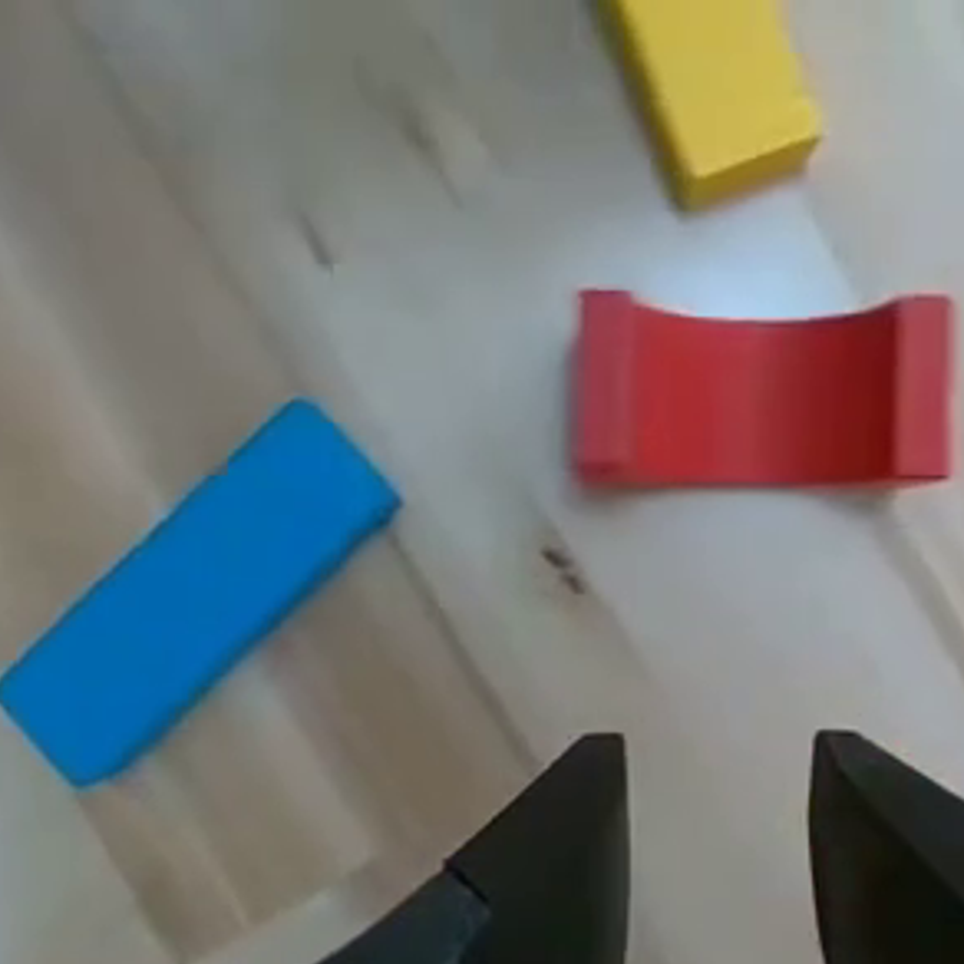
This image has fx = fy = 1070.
Compared with the blue block at 196,592, is the red block at 757,384 on the right or the left in the picture?
A) left
B) right
Answer:
B) right
Given a 5.5 centimeters finger opening, is the blue block at 196,592 too wide?
A) Yes
B) No
Answer:
B) No
To land on the red block at 757,384, should the blue block at 196,592 move up or down on screen?
A) down
B) up
Answer:
B) up
